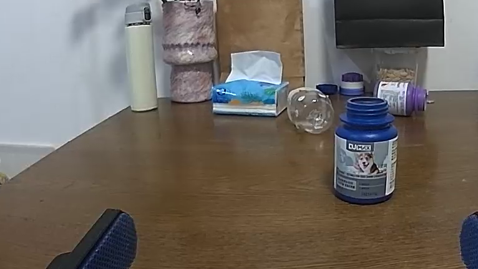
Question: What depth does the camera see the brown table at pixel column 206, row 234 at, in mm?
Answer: 312 millimeters

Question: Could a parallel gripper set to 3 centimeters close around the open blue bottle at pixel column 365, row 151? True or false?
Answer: false

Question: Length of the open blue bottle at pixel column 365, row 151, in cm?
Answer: 10.5 centimeters

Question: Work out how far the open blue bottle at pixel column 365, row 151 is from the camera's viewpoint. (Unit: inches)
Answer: 13.9 inches

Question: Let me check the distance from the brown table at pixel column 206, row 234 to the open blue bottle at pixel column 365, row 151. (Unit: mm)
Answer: 163 millimeters

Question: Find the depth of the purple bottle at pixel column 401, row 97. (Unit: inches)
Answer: 27.1 inches

